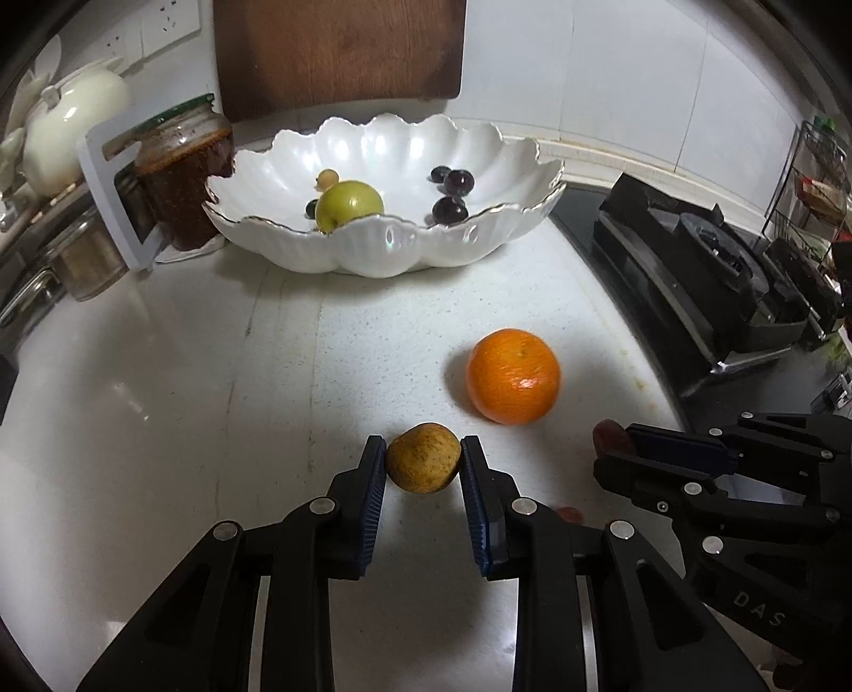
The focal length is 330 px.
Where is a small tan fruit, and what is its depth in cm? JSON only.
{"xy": [424, 457], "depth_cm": 10.6}
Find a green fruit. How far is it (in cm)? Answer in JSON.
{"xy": [347, 200], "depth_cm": 19.5}
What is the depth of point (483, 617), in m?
0.101
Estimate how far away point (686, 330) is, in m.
0.192
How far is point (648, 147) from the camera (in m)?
0.344
